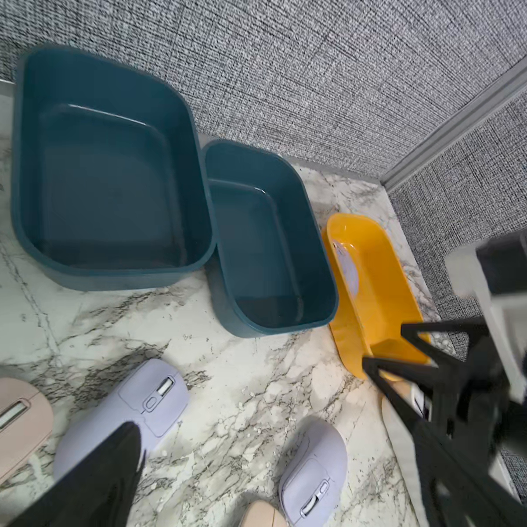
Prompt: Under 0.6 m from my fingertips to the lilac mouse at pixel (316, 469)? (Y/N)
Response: Y

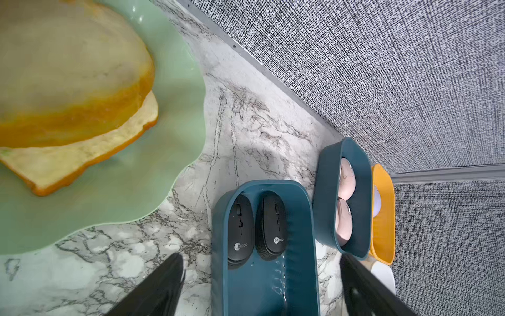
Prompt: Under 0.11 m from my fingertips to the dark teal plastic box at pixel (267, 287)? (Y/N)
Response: N

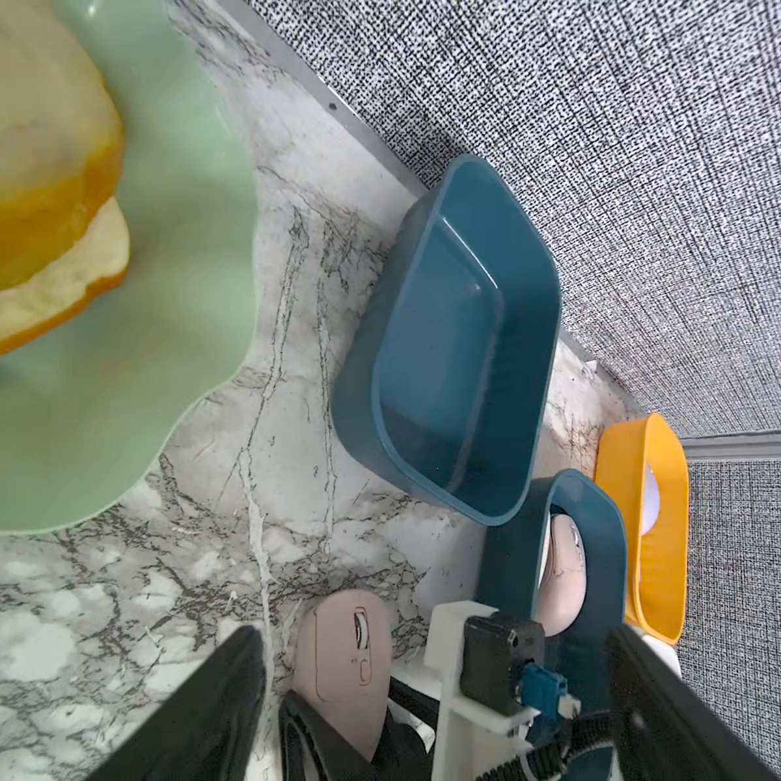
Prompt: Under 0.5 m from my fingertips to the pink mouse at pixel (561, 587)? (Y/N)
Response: Y

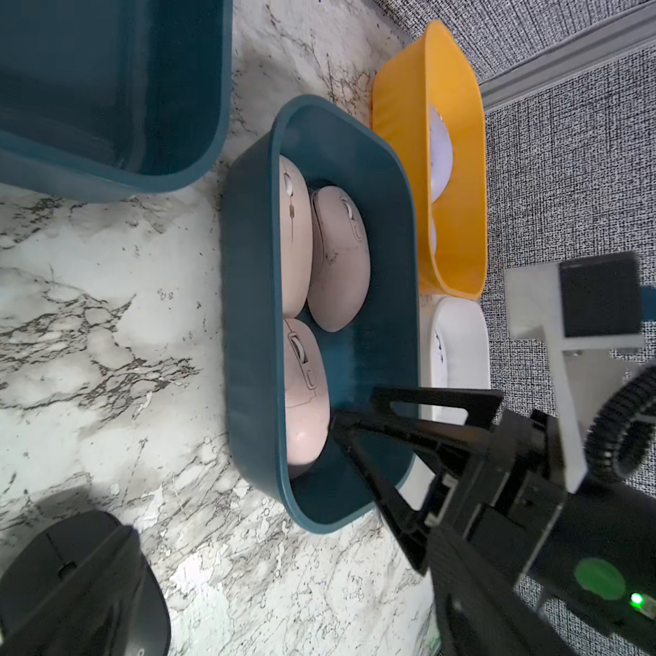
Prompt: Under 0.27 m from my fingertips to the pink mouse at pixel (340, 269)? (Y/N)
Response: Y

